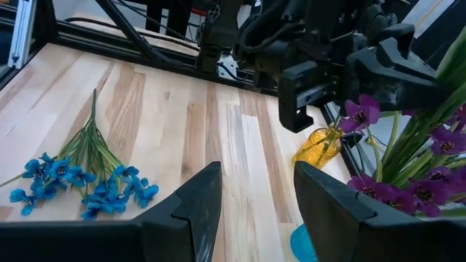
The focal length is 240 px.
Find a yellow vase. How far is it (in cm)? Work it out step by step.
Pixel: (321, 148)
Edge pixels: (307, 139), (330, 158)
Size in the image = sqrt((330 - 307)^2 + (158 - 139)^2) = 30 px
Real size: about 5.8 cm
Distance = focal length * real size / size in the image = 240 * 5.8 / 30 = 46.4 cm
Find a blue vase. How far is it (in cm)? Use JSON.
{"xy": [300, 239], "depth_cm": 37.5}
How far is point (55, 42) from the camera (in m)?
0.522
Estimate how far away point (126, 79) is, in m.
0.524
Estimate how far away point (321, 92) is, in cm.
20.6
